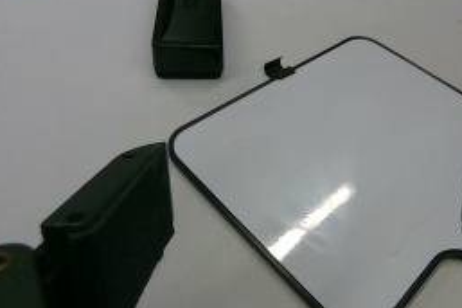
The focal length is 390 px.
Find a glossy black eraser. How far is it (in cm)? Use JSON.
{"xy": [187, 38], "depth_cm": 27.4}
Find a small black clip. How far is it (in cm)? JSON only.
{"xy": [277, 72], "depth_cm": 29.6}
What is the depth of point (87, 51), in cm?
29.4
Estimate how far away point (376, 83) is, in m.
0.30
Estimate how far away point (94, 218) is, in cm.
6.5
